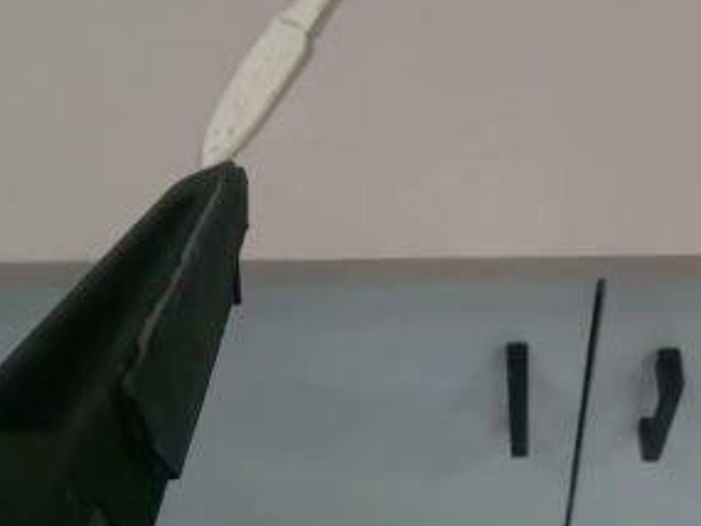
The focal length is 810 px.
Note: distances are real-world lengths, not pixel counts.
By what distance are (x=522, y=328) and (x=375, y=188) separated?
0.353 ft

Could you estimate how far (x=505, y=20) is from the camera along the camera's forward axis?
43.4 centimetres

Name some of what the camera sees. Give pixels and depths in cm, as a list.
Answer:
- knife [281, 52]: 42.7 cm

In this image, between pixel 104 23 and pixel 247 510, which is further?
pixel 247 510

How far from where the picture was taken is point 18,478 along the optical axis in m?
0.077

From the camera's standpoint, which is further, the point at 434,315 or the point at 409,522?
the point at 409,522

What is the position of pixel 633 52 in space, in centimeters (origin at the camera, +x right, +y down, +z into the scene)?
(15.0, -11.2, 40.6)

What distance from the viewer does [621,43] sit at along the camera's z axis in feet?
1.350

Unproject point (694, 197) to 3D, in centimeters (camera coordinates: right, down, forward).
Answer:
(15.6, -2.9, 34.7)

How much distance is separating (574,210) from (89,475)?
29.9 cm

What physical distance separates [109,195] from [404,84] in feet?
0.492

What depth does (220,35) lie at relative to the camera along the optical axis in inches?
17.90

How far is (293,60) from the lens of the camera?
425 mm

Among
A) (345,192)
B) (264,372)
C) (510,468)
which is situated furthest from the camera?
(510,468)

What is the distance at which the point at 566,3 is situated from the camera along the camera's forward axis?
437 millimetres

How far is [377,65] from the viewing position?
424mm

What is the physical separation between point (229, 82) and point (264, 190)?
7.3 centimetres

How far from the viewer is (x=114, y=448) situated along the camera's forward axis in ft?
0.291
